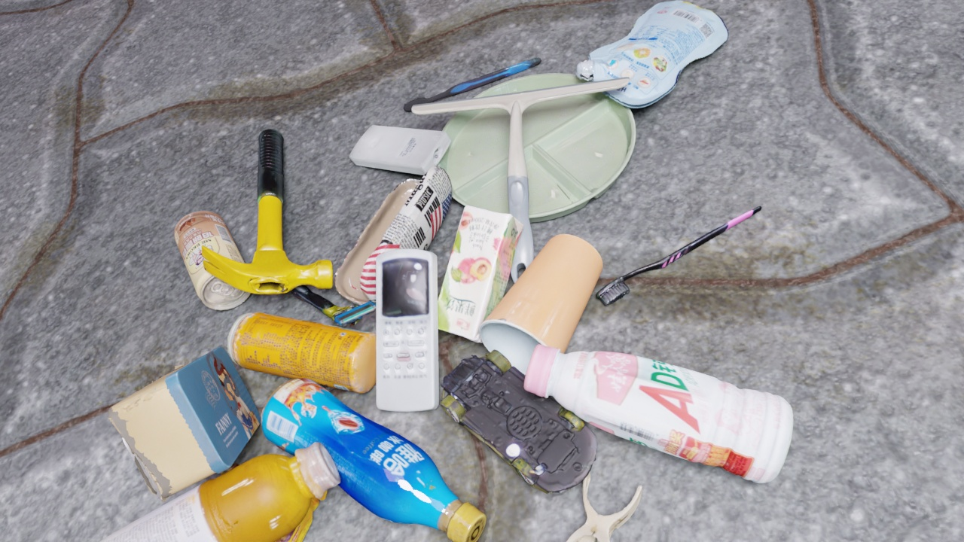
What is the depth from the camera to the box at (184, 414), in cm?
58.0
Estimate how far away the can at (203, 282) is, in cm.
77.3
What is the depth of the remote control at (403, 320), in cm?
63.8
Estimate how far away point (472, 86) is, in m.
0.888
